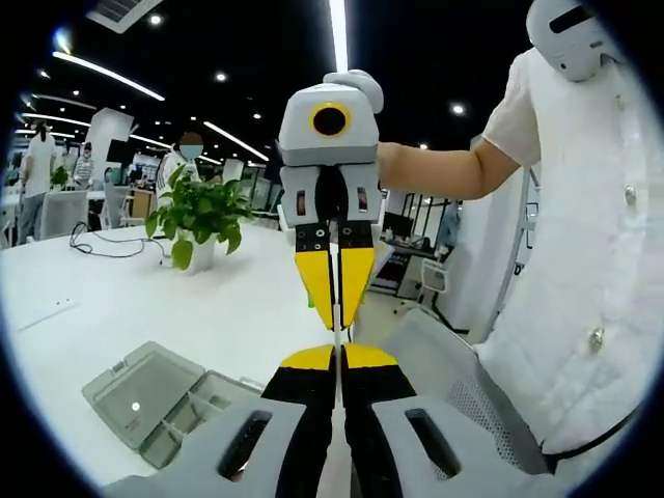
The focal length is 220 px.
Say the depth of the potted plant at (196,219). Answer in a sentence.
The camera is 0.53 m from the potted plant at (196,219).
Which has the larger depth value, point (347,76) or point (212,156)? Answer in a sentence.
I'd go with point (212,156).
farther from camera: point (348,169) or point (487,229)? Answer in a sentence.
Point (487,229), it's more distant.
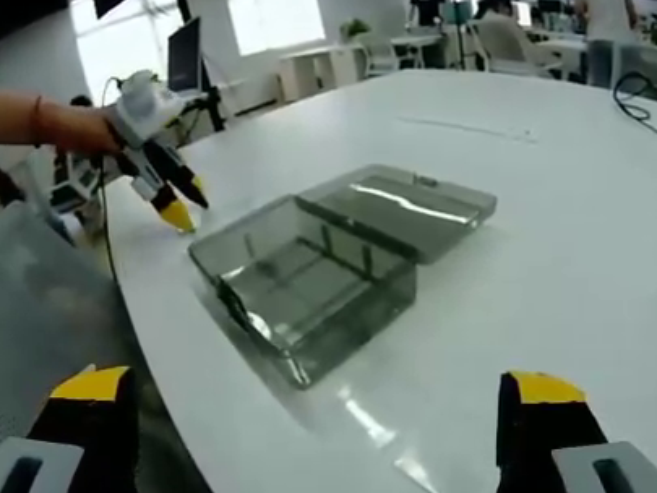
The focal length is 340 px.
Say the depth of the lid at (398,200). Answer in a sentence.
The camera is 0.34 m from the lid at (398,200).
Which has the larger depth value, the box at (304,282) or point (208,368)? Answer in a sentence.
I'd go with the box at (304,282).
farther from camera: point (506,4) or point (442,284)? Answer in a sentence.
Point (506,4), it's more distant.
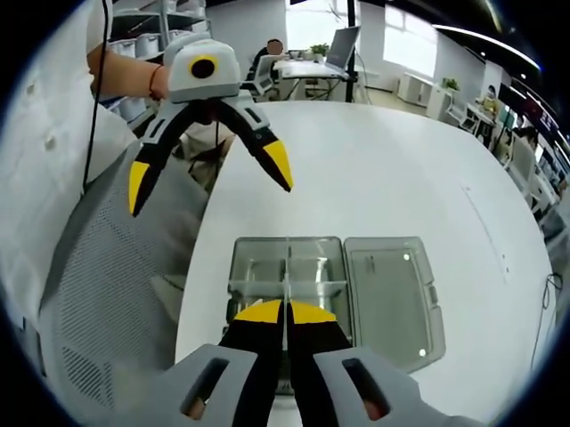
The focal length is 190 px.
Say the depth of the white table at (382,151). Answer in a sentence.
The camera is 0.39 m from the white table at (382,151).
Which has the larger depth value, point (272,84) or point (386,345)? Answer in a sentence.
I'd go with point (272,84).
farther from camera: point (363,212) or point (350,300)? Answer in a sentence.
Point (363,212), it's more distant.
